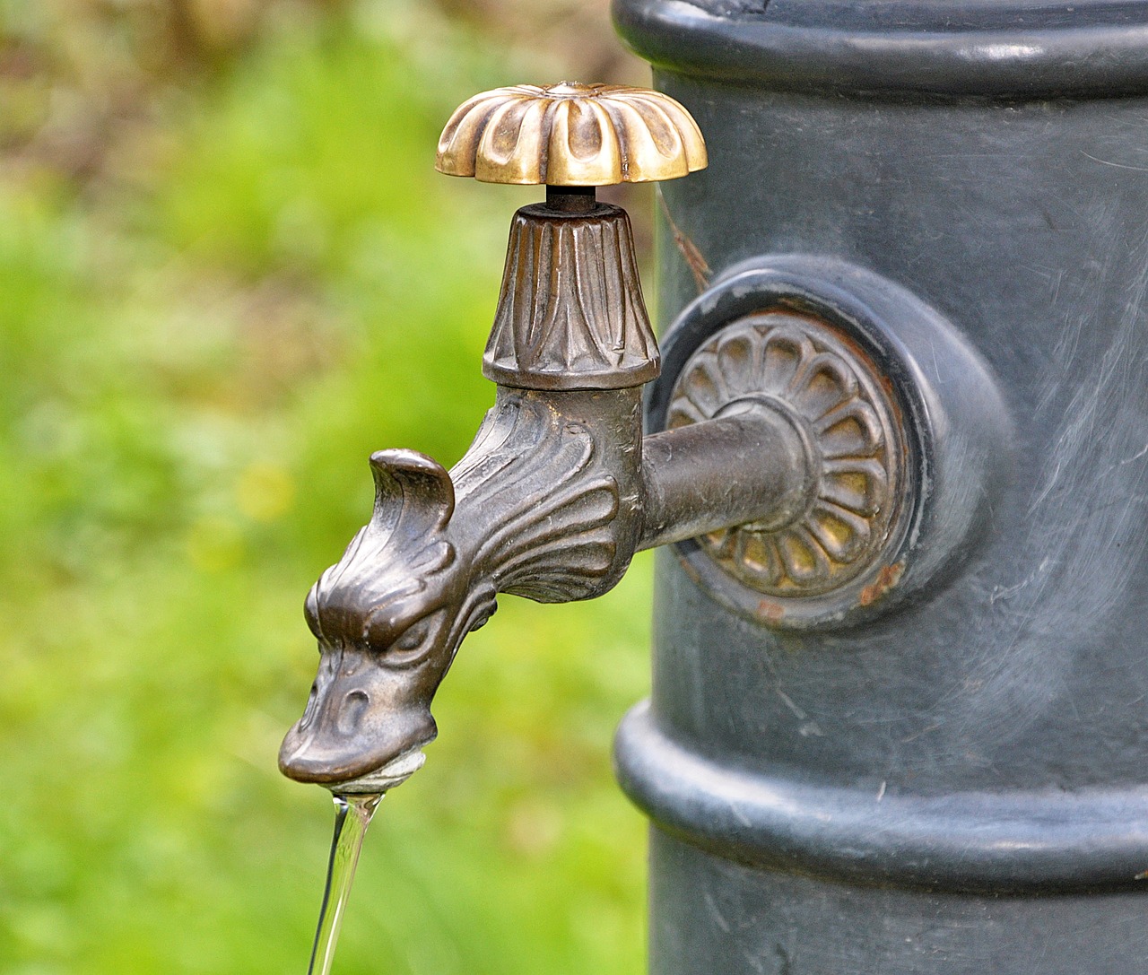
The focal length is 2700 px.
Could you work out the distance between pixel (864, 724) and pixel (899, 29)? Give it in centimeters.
17.7

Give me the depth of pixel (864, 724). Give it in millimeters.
695

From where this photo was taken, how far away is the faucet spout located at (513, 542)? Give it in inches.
25.2

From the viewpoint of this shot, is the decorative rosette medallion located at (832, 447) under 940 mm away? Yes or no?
yes

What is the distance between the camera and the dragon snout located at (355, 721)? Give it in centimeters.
60.6

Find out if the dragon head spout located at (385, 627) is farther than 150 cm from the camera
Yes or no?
no

